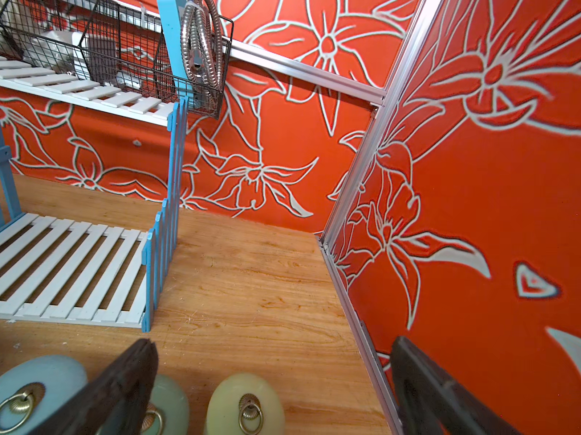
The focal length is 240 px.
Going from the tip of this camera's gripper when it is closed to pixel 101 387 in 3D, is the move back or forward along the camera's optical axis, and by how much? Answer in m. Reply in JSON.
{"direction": "back", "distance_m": 0.030}

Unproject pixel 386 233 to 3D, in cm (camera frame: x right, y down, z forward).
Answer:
(21.0, 3.2, 56.0)

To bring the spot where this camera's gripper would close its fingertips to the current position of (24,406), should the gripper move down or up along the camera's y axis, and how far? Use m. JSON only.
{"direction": "down", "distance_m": 0.095}

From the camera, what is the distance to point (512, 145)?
13.69 inches

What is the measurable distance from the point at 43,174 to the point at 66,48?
1.299 feet

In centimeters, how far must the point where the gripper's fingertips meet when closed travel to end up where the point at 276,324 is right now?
37.9

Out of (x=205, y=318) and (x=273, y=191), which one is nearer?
(x=205, y=318)

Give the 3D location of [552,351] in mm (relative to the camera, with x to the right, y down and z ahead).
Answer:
(271, 130, 281)

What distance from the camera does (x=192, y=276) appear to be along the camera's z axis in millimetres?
474

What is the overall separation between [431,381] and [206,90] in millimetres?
458

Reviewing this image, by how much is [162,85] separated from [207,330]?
1.388 feet

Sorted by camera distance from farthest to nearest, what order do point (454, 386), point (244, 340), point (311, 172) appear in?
1. point (311, 172)
2. point (244, 340)
3. point (454, 386)

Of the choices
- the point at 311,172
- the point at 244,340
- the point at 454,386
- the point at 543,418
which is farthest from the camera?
the point at 311,172

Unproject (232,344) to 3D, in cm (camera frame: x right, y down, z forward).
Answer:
(-9.5, 19.2, 39.1)

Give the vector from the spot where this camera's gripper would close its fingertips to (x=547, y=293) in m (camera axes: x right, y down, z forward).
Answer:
(0.285, 0.029, 0.196)

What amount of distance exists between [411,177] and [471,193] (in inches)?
5.28

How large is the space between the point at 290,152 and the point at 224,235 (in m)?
0.269

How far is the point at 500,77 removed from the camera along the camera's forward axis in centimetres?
37.7

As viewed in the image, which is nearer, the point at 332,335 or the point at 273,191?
the point at 332,335

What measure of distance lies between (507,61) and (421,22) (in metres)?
0.250

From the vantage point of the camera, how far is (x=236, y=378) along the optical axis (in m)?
0.264

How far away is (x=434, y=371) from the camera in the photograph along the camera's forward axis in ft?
0.256

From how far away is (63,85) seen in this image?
11.92 inches

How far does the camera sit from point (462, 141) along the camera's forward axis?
0.421 metres

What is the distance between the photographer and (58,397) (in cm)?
20.2

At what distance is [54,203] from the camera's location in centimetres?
50.8
